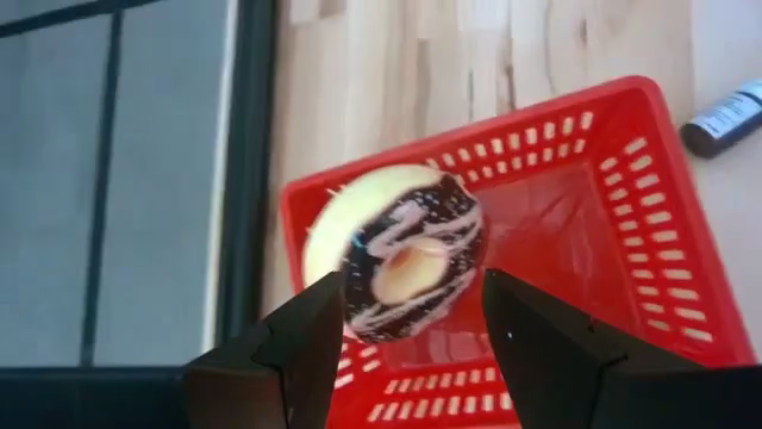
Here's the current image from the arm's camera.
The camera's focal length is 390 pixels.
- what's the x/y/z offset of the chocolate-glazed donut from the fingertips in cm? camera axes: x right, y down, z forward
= (1.0, -2.1, 4.4)
